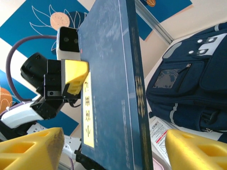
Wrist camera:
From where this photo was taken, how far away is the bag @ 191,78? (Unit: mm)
Estimated at 360 millimeters.

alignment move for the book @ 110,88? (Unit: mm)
The move is 4 millimeters left and 10 millimeters up.

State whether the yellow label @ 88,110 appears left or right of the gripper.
My answer: left.

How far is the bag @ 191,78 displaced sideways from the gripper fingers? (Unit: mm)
201 millimeters right or so.

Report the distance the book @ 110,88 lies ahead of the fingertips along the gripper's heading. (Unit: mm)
Roughly 46 millimeters.

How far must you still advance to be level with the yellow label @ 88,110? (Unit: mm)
Looks like 74 millimeters.

